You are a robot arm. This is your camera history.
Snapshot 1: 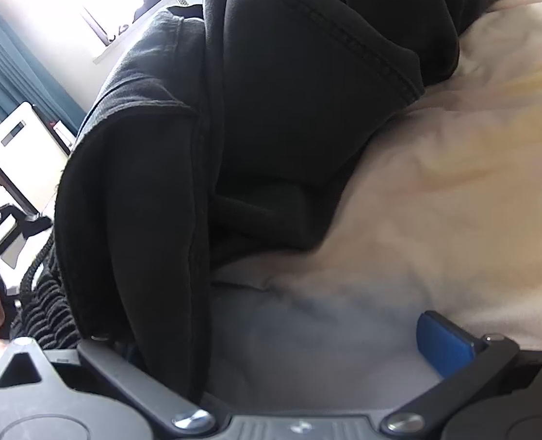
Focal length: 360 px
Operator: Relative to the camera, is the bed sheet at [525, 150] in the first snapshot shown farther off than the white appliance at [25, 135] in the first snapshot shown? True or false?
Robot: False
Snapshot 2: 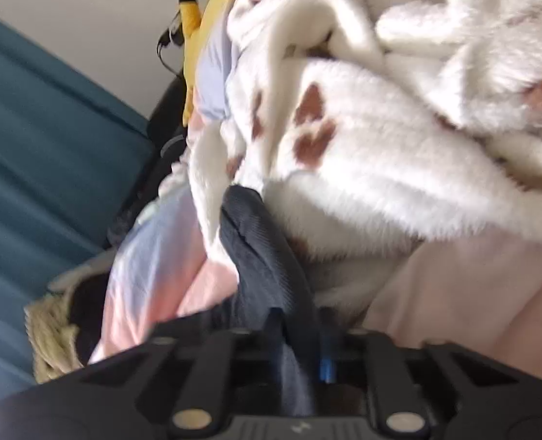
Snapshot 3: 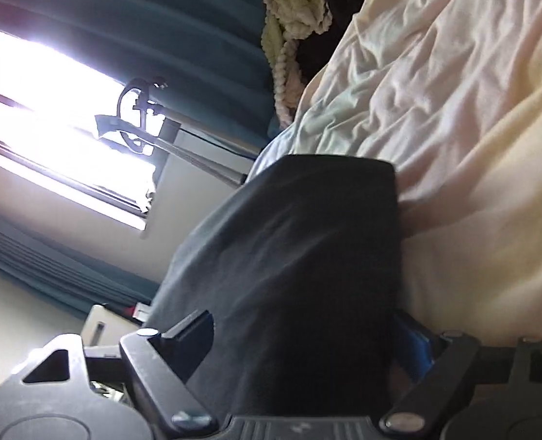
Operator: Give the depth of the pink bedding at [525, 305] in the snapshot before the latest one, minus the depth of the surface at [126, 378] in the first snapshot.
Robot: 2.6cm
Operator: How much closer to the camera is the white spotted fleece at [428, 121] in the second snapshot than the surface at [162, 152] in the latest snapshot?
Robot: 162.8cm
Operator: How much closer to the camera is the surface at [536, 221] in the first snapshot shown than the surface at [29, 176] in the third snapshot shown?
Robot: 155.3cm
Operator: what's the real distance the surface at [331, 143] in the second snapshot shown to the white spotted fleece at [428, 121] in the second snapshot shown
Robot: About 4.1cm
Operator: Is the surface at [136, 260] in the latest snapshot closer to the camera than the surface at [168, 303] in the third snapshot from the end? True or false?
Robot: False
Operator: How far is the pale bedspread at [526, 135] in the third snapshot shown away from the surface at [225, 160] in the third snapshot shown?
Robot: About 135.8cm
